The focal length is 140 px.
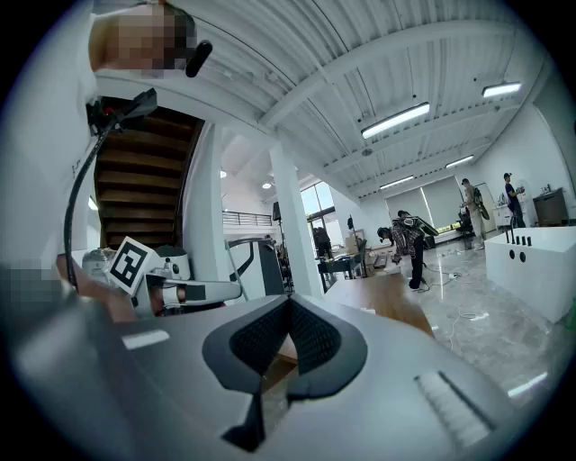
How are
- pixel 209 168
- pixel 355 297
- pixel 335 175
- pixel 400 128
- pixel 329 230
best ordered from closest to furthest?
pixel 355 297 → pixel 209 168 → pixel 400 128 → pixel 335 175 → pixel 329 230

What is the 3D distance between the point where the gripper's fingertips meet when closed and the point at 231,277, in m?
1.462

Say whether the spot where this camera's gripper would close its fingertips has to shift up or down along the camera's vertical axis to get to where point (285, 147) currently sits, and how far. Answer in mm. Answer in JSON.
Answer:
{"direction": "up", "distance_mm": 1232}

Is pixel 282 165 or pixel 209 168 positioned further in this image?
pixel 282 165

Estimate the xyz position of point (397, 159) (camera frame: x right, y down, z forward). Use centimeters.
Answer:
(286.4, -182.7, 282.8)

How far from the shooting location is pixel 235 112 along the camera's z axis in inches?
46.90

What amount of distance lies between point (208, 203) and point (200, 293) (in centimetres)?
117.0

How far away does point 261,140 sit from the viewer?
1.658 metres

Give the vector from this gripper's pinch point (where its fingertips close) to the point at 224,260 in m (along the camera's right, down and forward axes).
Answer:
(-0.518, 0.207, 0.913)

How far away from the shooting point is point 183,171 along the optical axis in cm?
147.5

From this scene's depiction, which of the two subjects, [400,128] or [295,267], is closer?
[295,267]

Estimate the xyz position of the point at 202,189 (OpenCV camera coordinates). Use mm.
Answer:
(-898, -403, 1241)

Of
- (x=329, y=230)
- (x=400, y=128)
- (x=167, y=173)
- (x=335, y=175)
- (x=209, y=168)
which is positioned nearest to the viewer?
(x=209, y=168)

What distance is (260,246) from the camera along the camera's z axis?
1.615 meters

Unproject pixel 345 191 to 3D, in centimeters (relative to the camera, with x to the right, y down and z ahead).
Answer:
(177.8, -119.0, 409.9)

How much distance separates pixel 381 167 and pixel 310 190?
4.514m

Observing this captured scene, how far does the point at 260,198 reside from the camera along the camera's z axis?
8557mm

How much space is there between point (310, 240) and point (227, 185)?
23.441ft

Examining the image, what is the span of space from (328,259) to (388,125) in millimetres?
2199

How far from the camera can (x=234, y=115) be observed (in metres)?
1.200

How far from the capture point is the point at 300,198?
1694mm

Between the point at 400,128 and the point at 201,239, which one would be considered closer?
the point at 201,239

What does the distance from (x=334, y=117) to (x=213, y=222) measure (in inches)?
86.96

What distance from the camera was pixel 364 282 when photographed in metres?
1.001

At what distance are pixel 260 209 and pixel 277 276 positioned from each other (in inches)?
284.57

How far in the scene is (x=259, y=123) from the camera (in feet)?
4.777

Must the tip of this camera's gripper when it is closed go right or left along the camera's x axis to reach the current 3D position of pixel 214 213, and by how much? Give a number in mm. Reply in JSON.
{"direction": "left", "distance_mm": 621}
